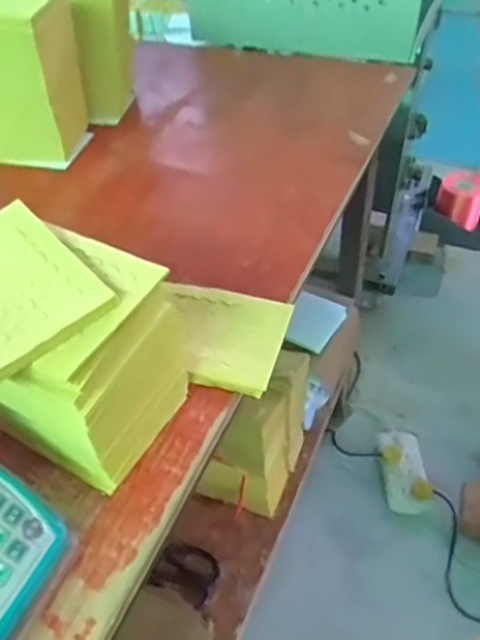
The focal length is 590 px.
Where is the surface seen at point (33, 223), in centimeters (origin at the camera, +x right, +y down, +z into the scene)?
(-17.1, -8.0, 48.4)

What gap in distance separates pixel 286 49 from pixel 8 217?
991mm

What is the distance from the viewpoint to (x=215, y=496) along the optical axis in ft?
3.444

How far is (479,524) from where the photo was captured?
1220 mm

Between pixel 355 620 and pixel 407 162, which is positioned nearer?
pixel 355 620

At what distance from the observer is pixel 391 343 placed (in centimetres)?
181.0

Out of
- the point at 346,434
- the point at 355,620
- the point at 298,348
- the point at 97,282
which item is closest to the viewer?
the point at 97,282

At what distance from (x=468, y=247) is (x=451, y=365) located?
1.229 feet

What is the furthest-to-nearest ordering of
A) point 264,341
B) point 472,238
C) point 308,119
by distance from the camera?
point 472,238 > point 308,119 > point 264,341

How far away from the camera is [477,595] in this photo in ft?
4.191

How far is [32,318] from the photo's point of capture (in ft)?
1.387

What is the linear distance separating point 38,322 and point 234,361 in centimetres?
21.7

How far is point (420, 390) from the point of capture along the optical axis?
1.572 metres

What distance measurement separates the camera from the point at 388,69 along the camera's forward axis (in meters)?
1.024

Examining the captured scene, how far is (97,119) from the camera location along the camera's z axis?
93.5 cm

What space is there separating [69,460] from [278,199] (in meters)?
0.435

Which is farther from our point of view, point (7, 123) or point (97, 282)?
point (7, 123)

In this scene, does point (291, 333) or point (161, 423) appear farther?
point (291, 333)

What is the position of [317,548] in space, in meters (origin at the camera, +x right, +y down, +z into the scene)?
(0.169, 0.503, 1.334)

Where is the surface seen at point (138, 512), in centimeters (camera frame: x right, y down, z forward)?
(-8.4, 15.9, 49.3)

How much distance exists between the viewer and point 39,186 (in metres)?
0.883

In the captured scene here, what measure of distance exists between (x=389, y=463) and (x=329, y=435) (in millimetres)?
163

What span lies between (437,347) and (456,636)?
0.873m
